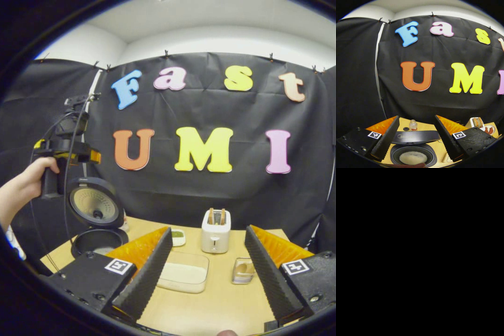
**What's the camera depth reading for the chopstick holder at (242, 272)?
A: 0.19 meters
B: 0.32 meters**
B

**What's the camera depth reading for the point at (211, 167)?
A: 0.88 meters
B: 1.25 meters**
A

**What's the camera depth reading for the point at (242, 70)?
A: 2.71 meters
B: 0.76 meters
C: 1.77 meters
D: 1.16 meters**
B

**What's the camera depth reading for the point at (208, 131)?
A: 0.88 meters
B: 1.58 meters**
A

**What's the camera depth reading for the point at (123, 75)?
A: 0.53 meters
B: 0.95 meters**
B

